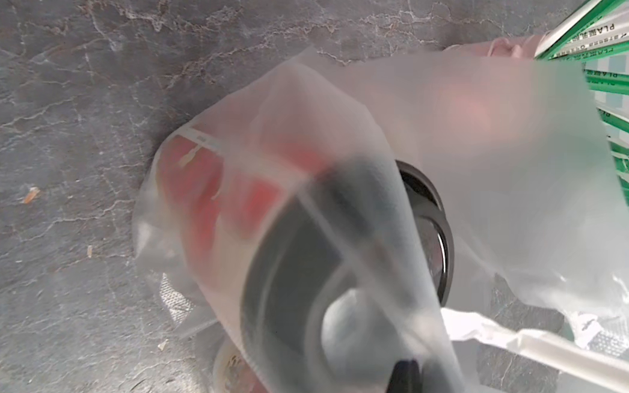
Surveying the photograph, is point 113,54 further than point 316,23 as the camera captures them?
No

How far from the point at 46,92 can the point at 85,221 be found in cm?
6.7

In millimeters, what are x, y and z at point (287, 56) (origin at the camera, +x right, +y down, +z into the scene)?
(-18, -100, 310)

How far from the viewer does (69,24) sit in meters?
0.245

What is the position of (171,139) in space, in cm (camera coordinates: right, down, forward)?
(-8.2, -3.4, 27.3)

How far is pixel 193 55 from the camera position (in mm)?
278

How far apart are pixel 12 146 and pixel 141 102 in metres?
0.060

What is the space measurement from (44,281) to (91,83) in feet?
0.334

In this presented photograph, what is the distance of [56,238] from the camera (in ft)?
0.850

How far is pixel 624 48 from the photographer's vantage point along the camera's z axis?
0.306 meters

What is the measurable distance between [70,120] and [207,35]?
8.8 centimetres

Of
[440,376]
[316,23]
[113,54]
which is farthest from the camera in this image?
[316,23]

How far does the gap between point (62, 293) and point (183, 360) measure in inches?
3.27

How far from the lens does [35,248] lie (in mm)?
256

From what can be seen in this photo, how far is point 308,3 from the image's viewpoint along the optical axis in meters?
0.313

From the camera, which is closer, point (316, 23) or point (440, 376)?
point (440, 376)

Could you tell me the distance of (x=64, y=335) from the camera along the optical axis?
26.9 centimetres

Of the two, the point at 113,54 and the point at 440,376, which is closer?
the point at 440,376

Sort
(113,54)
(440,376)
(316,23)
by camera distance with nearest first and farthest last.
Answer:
1. (440,376)
2. (113,54)
3. (316,23)

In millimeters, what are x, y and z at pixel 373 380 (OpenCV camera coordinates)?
(15, 40, 99)

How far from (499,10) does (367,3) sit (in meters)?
0.218

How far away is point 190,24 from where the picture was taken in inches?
10.78

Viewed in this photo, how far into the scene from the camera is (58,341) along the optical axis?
10.55 inches
